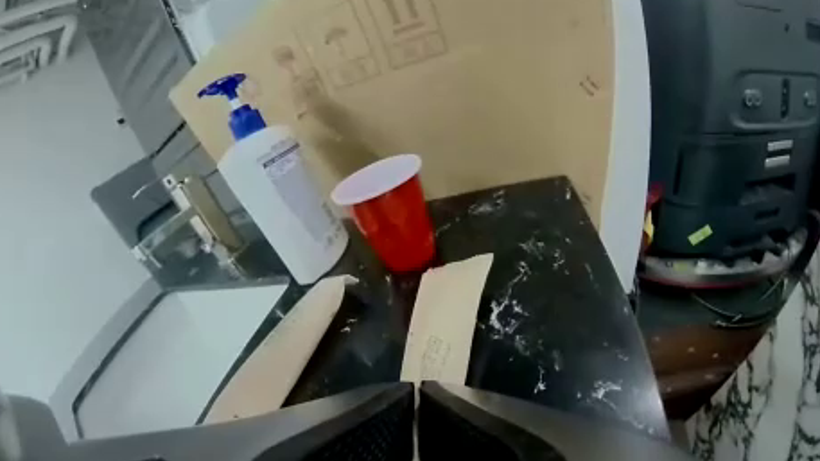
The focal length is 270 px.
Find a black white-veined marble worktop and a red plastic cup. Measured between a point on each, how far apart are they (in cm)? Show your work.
Black white-veined marble worktop: at (555, 271), depth ~ 17.4 cm
Red plastic cup: at (388, 212), depth ~ 18.8 cm
Difference in the image plane ~ 12.2 cm
Depth difference = 18.8 - 17.4 = 1.4 cm
Distance = sqrt(difference in the image plane**2 + depth difference**2) = sqrt(12.2**2 + 1.4**2) = 12.3 cm
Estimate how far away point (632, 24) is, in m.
0.28
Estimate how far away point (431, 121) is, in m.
0.24
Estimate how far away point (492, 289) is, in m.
0.18
